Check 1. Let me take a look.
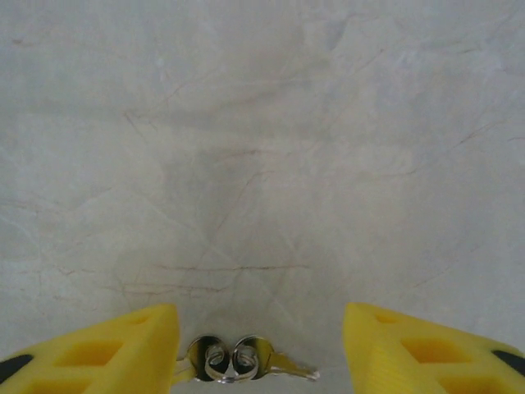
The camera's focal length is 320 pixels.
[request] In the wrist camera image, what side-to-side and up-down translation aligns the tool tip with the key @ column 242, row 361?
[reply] left 0.2 in, down 0.8 in
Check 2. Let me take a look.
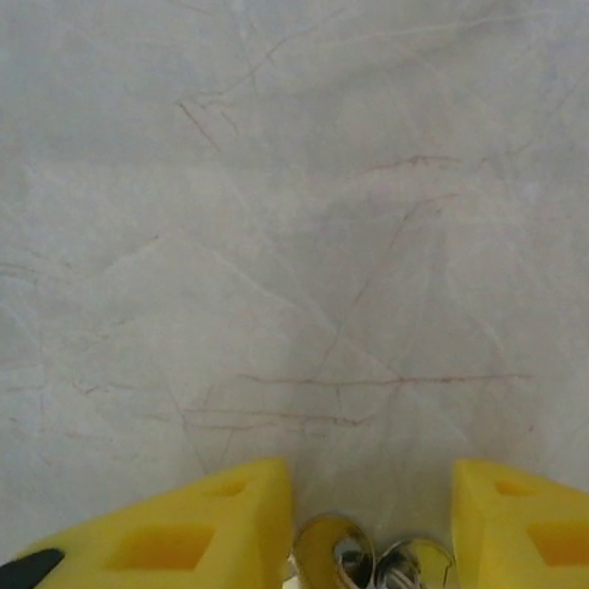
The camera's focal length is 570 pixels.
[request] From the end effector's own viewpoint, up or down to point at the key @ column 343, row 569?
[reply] down
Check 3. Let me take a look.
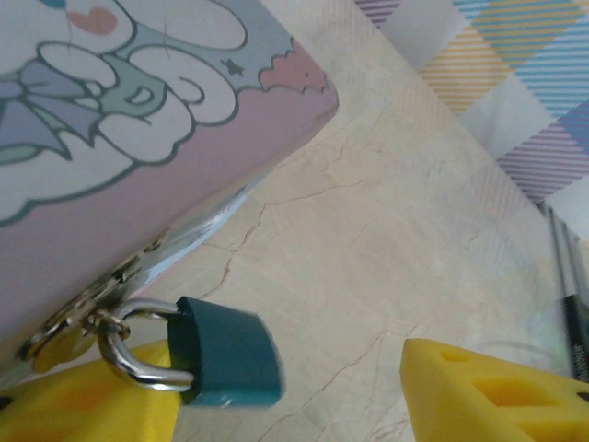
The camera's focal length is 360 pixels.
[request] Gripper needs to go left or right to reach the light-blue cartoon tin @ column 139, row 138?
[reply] left
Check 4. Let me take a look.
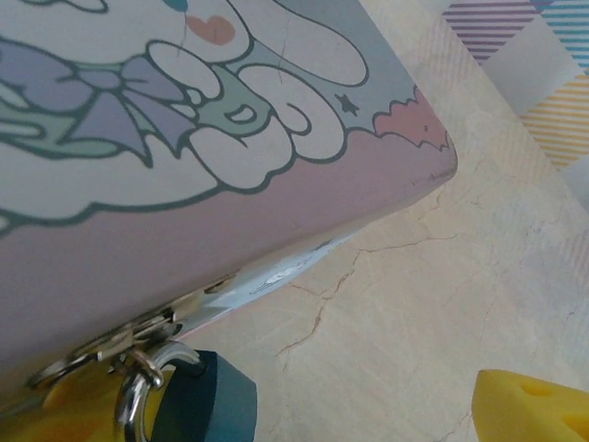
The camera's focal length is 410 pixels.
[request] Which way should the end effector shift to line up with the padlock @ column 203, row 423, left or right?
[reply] left
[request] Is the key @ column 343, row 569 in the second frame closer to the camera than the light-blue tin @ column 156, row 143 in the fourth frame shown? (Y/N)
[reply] N
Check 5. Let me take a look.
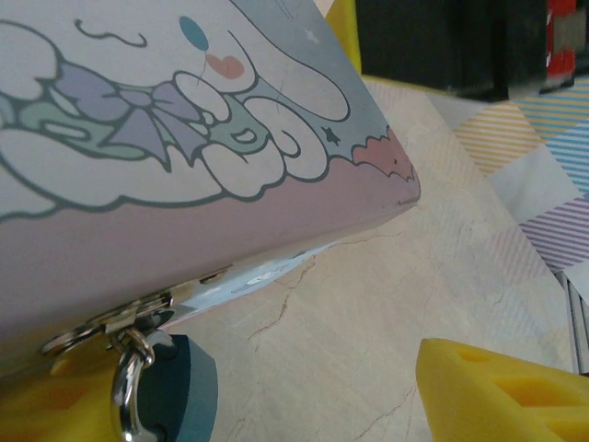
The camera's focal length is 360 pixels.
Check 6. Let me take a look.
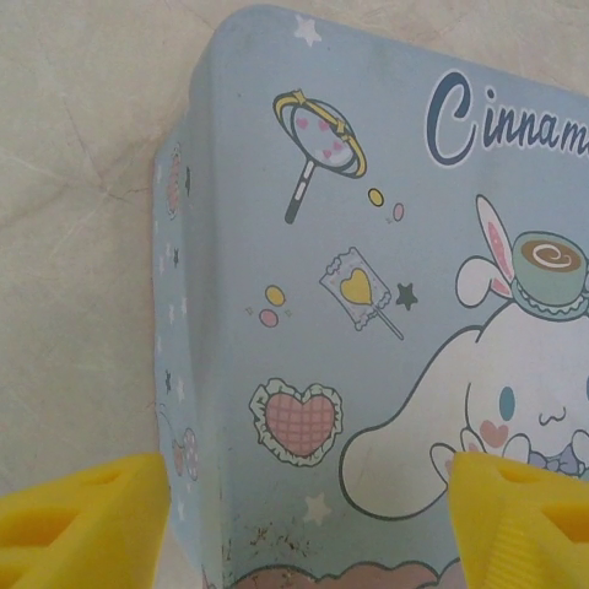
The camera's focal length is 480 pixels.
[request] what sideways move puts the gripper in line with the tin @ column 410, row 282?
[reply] right 0.9 in
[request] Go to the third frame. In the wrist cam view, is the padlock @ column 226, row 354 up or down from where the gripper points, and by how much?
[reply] up 0.6 in
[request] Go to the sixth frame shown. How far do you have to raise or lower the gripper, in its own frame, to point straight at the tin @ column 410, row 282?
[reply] up 1.1 in
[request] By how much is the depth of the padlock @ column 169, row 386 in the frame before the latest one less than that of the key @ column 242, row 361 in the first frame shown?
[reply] 1.0 in
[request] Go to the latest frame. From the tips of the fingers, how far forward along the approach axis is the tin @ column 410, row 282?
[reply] around 1.1 in
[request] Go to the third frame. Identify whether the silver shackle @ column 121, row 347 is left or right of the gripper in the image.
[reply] left
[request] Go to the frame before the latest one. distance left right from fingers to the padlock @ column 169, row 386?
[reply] left 1.0 in
